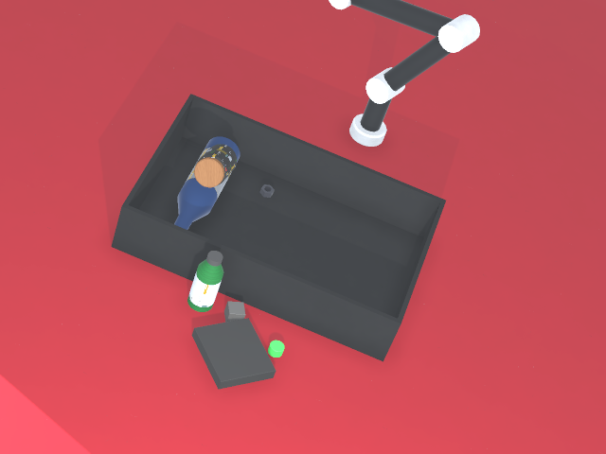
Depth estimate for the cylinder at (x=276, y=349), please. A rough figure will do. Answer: about 3.0 meters
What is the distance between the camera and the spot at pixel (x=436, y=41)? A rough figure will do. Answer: about 3.3 meters
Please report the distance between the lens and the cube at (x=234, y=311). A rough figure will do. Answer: about 3.1 meters
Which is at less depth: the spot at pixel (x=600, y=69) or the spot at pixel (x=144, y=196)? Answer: the spot at pixel (x=144, y=196)
